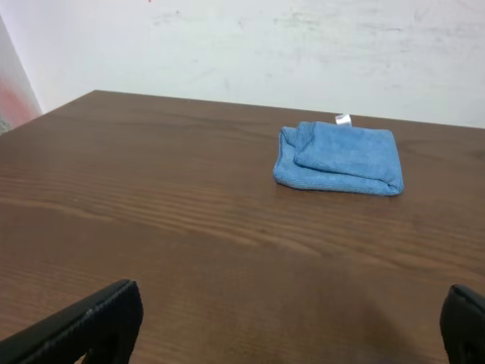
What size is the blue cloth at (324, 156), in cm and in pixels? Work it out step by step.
True size ≈ 15.5 cm
Edges: (279, 153), (399, 162)
Size in pixels = √((399 - 279)² + (162 - 153)²) = 120 px
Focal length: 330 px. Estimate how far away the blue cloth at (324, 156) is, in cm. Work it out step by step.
Distance from the camera = focal length × true size / size in pixels = 330 × 15.5 / 120 = 42.6 cm
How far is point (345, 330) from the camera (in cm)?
25.5
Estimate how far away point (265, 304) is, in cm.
27.2
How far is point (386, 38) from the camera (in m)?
0.551
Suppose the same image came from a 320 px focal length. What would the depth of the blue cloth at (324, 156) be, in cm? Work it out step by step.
Distance from the camera = focal length × true size / size in pixels = 320 × 15.5 / 120 = 41.3 cm
